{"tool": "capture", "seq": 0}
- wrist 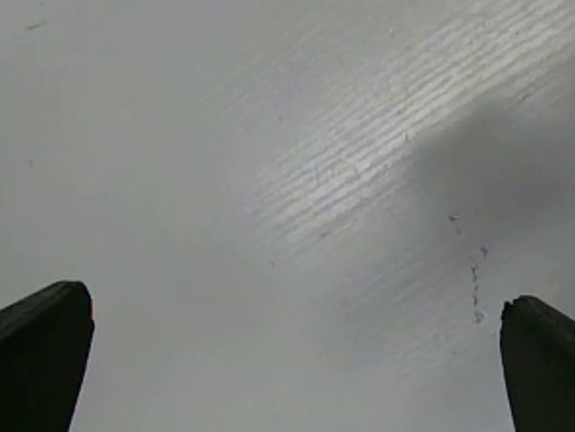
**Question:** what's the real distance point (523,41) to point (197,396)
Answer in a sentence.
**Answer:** Measured point to point, point (523,41) and point (197,396) are 18.8 centimeters apart.

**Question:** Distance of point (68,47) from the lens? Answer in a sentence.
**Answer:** Point (68,47) sits 30.5 centimeters from the camera.

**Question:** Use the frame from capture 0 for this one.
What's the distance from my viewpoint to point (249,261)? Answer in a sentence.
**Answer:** Looking through the camera, point (249,261) is about 29.3 centimeters away.

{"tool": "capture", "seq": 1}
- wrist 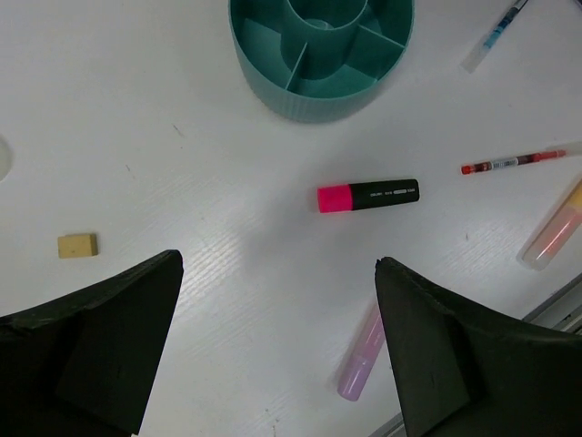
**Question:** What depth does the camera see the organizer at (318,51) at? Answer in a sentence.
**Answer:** In camera coordinates, the organizer at (318,51) has a depth of 29.2 centimeters.

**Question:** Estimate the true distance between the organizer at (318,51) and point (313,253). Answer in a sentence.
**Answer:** The real-world distance between the organizer at (318,51) and point (313,253) is approximately 19.2 centimeters.

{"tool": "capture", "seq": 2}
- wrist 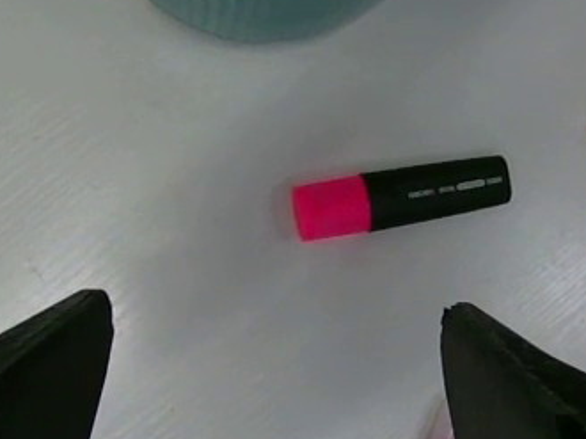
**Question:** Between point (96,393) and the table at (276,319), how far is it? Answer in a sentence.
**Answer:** Measured in 3D, the distance from the table at (276,319) to point (96,393) is 18.7 centimeters.

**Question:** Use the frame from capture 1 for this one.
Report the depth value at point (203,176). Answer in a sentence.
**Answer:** Point (203,176) lies at roughly 36.9 centimeters from the camera.

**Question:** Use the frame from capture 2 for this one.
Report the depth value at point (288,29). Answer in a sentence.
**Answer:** The image puts point (288,29) at a depth of 29.3 centimeters.

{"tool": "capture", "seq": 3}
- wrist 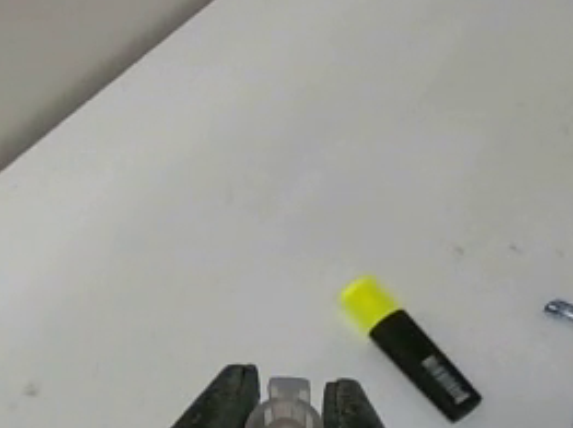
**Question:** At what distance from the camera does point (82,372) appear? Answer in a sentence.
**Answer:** Point (82,372) lies at roughly 50.8 centimeters from the camera.

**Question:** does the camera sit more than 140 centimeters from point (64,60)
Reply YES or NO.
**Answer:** NO

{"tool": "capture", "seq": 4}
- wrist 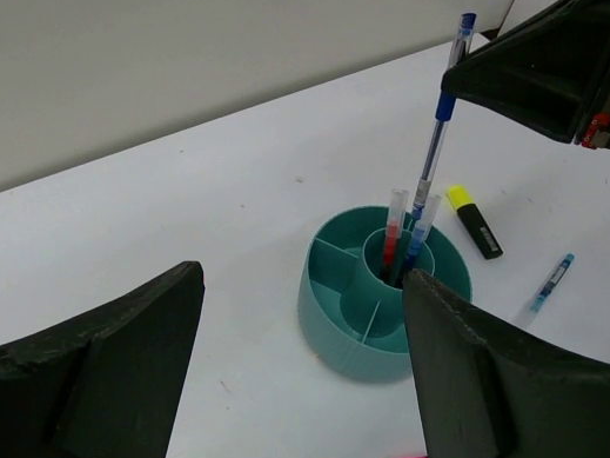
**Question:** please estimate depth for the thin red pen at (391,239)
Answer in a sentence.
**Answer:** In this image, the depth of the thin red pen at (391,239) is roughly 39.5 centimeters.

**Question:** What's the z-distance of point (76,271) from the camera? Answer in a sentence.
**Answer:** Measured from the camera, point (76,271) is 46.6 centimeters away.

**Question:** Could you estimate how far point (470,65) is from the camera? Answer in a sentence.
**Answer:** Point (470,65) is at a depth of 25.5 centimeters.

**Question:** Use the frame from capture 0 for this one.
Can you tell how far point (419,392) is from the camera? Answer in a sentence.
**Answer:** Seen from the camera, point (419,392) lies at a depth of 27.8 centimeters.

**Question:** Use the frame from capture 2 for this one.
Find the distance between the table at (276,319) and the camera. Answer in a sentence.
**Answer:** Along the camera's viewing axis, the table at (276,319) is 32.8 centimeters out.

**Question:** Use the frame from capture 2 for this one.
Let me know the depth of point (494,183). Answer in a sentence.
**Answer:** The distance from the camera to point (494,183) is 33.3 centimeters.

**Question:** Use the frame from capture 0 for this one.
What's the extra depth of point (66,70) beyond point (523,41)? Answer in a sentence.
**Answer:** With point (523,41) set to zero depth, point (66,70) sits at 6.7 centimeters.

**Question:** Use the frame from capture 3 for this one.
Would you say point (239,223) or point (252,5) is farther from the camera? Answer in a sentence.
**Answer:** Of the pair point (239,223) and point (252,5), the one farther out is point (252,5).

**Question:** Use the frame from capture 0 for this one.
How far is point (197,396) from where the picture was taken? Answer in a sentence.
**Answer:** Point (197,396) is at a depth of 31.5 centimeters.

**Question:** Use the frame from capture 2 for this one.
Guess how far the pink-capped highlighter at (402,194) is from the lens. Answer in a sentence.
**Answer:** The pink-capped highlighter at (402,194) appears at a camera distance of 32.3 centimeters.

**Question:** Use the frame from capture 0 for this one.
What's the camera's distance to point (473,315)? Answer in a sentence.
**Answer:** Point (473,315) has a depth from the camera of 26.4 centimeters.

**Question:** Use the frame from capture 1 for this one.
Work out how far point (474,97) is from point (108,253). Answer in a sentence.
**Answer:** Taking depth into account, point (474,97) and point (108,253) are 42.1 centimeters apart.

